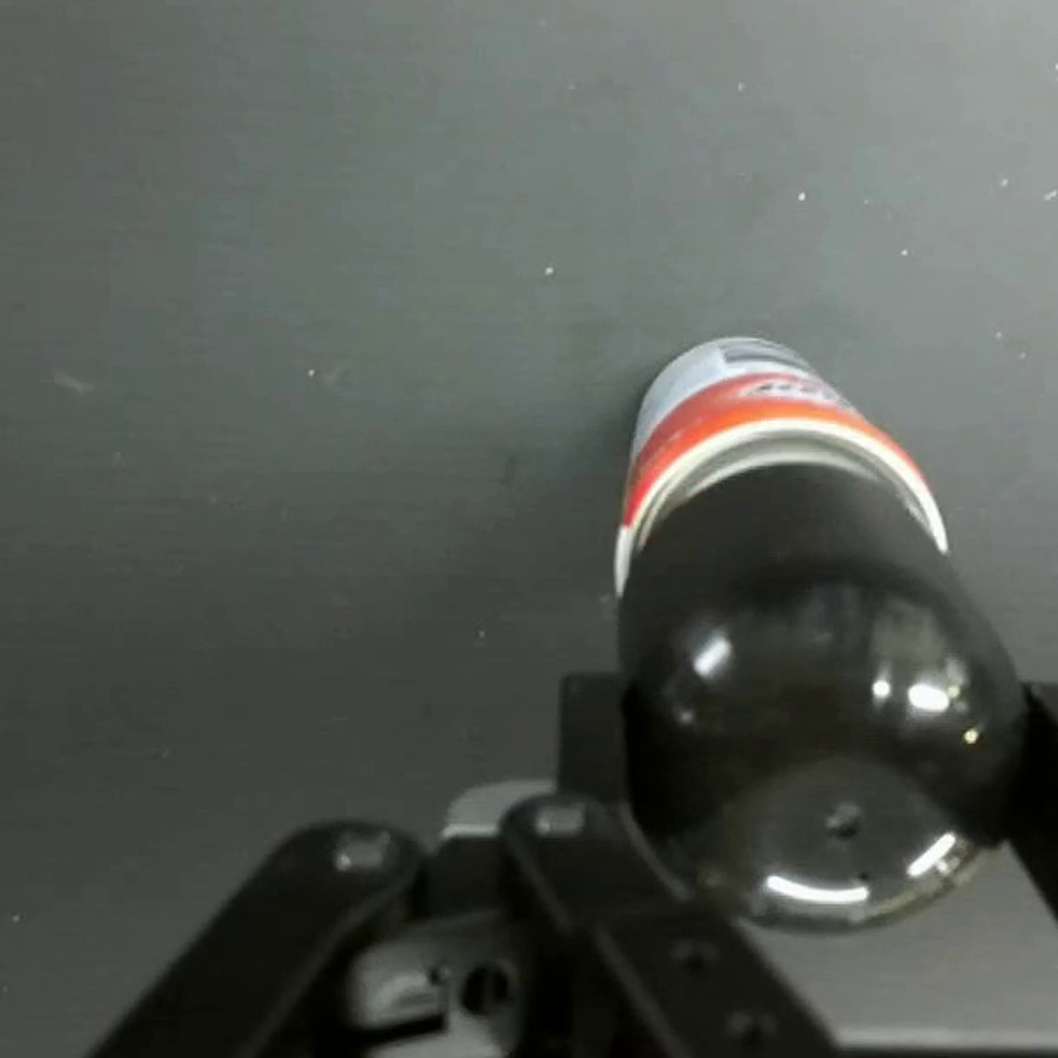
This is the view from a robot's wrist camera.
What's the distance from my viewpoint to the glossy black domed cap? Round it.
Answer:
6 in
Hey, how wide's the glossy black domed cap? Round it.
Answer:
2 in
